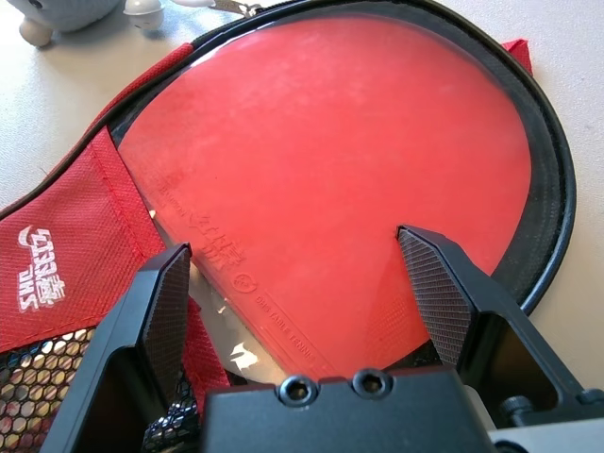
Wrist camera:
Query: State how much farther from the camera the point at <255, 34> is than the ping-pong paddle at <330, 170>. (in millimeters) A rough figure will do. Leave out the unit.
Result: 35
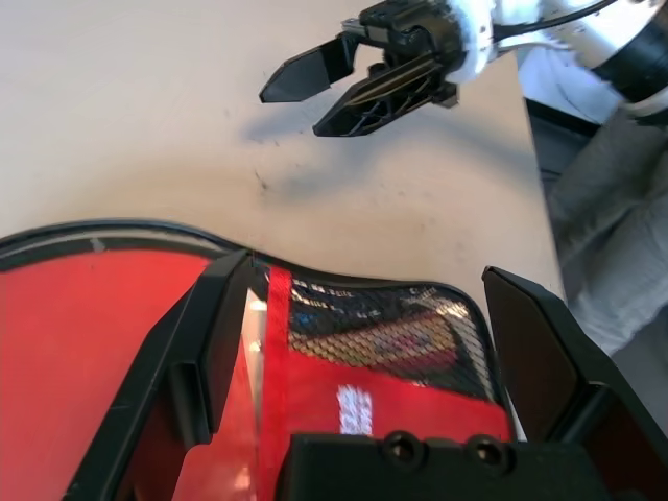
Query: State how much farther from the camera the white logo at <351, 402> is than the point at <532, 406>. (in millimeters) A rough figure will do. Leave out the unit.
Result: 96
